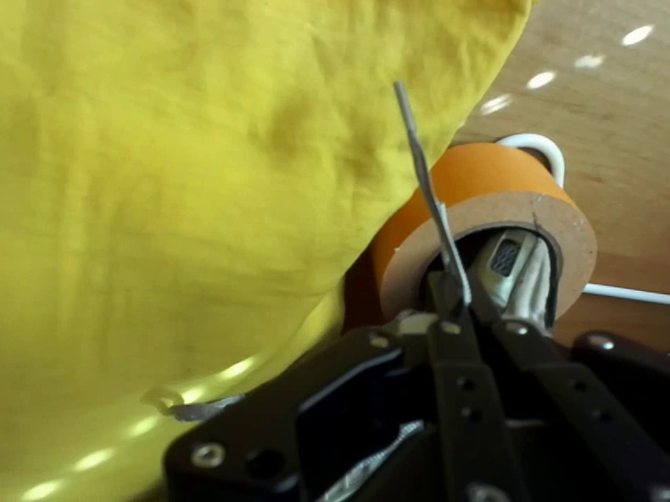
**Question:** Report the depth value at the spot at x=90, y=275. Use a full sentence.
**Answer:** The depth of the spot at x=90, y=275 is 17.3 cm.

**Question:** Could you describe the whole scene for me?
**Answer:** A large piece of yellow fabric covers the left side of a wooden surface, and beside it sits an orange roll with a white cable bundled in its middle. A black gripper with visible screws reaches in from the bottom. Small bright spots of light fall on the cloth and the wood.

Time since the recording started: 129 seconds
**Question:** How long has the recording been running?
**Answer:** 129 seconds

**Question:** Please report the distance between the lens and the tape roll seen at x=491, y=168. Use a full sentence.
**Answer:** The depth of the tape roll seen at x=491, y=168 is 24.7 cm.

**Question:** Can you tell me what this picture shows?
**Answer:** A black gripper is poised over a wooden surface with a yellow cloth and an orange roll that has a white cable tucked inside it.

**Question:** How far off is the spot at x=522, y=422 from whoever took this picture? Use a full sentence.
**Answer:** The photo places the spot at x=522, y=422 at a depth of 9.6 cm.

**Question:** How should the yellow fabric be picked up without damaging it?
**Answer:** Pinch a loose fold gently and lift it slowly so it doesn't snag or tear.

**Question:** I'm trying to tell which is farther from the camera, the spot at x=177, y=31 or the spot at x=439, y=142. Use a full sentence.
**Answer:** Seen from the camera, of the spot at x=177, y=31 and the spot at x=439, y=142 the further one is the spot at x=439, y=142.

